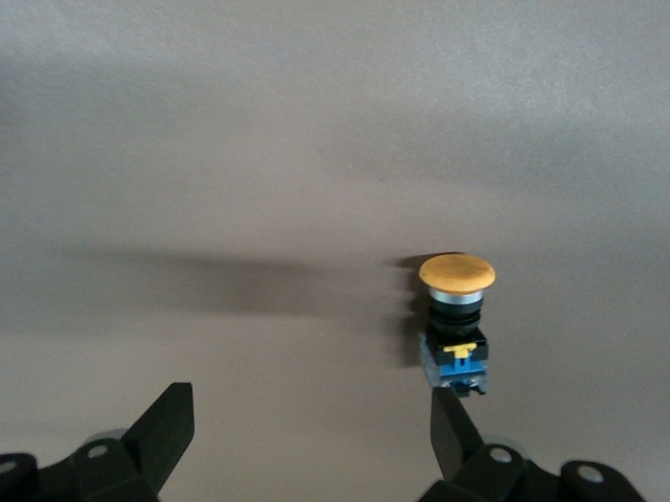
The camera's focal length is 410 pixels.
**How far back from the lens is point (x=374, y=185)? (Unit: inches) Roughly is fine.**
8 inches.

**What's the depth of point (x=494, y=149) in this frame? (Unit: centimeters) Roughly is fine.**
21 centimeters.

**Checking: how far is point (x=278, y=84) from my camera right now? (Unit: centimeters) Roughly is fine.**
19 centimeters.

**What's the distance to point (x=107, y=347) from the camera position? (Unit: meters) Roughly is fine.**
0.24 meters.

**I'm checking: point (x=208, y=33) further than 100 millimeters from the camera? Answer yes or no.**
Yes.

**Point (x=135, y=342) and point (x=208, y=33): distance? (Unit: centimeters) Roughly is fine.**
17 centimeters.

